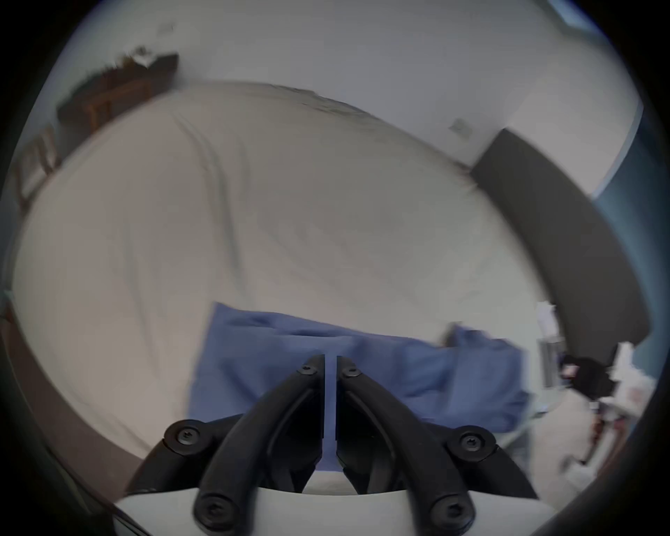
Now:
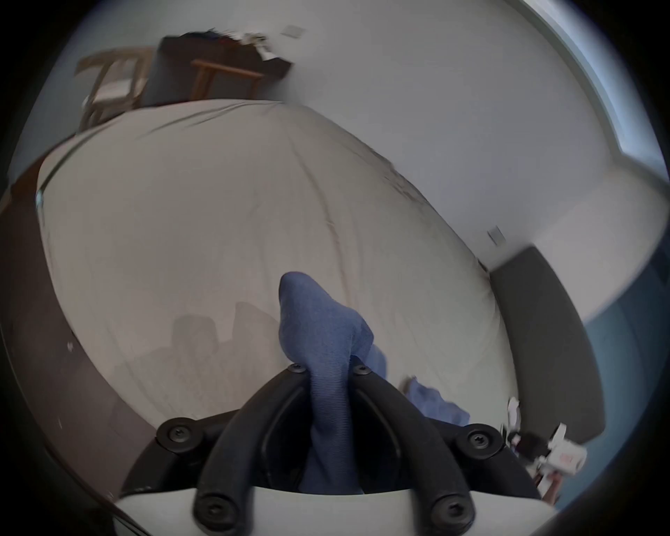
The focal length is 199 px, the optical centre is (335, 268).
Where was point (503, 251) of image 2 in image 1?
[475, 142]
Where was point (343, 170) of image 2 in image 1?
[241, 115]
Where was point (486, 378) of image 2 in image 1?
[499, 282]
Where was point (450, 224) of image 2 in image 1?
[405, 130]
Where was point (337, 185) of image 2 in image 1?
[228, 130]
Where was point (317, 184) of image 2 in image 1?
[200, 139]
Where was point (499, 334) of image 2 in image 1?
[500, 227]
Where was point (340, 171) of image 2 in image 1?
[236, 117]
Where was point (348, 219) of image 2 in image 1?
[237, 153]
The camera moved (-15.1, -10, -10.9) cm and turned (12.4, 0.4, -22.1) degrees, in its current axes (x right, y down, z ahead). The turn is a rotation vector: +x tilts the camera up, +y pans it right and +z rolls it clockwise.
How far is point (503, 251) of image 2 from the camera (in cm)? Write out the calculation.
In image 1: (475, 142)
Lens distortion: too large to triangulate
Estimated depth ≈ 125.0 cm
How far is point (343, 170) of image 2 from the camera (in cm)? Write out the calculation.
In image 1: (241, 115)
Lens distortion: too large to triangulate
Estimated depth ≈ 69.2 cm
